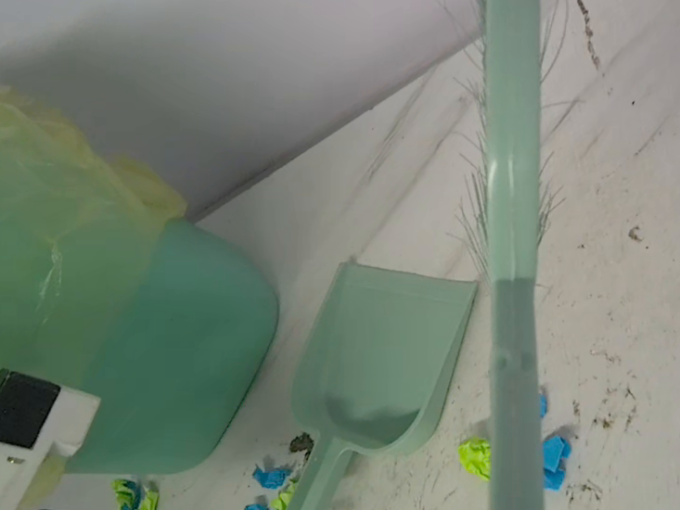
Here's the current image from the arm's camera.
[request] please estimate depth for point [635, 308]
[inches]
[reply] 13.6 in
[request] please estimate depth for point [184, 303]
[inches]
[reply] 20.9 in
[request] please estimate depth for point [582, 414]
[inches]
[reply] 13.8 in
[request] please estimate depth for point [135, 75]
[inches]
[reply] 24.3 in
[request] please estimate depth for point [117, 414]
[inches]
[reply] 20.8 in
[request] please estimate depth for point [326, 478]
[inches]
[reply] 17.7 in
